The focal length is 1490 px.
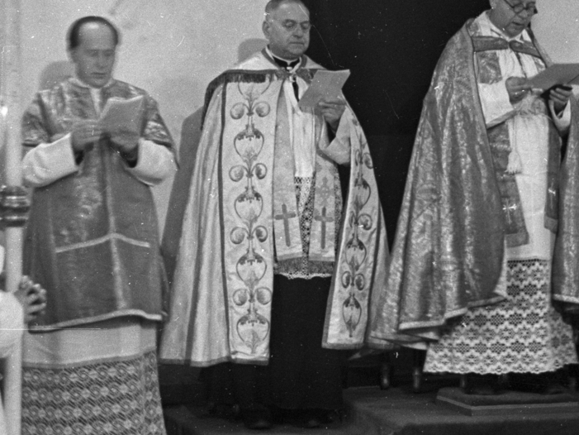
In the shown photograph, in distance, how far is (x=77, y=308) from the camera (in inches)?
224

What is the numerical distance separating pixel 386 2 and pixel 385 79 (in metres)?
0.34

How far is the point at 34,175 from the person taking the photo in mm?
5594

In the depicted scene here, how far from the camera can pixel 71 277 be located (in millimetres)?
5696

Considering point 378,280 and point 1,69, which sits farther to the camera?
point 378,280

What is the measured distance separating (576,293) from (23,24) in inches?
93.0

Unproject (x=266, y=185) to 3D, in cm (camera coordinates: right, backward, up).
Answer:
(-9, -596, 13)

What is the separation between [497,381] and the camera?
19.2 feet

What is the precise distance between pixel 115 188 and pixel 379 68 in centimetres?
124

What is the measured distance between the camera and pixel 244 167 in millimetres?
5983

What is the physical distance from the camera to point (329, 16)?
6.14m

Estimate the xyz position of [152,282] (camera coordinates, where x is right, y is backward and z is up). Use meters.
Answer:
(-0.52, -5.80, -0.25)

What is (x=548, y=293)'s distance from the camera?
5798 mm

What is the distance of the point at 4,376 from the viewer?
3.99 m

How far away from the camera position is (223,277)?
235 inches

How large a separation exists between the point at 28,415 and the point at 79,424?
0.19 meters

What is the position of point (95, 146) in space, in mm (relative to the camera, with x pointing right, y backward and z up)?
(-730, -5706, 268)

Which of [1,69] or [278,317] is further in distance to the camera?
[278,317]

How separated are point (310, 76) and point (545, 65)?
0.95m

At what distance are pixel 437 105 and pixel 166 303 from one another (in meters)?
1.34
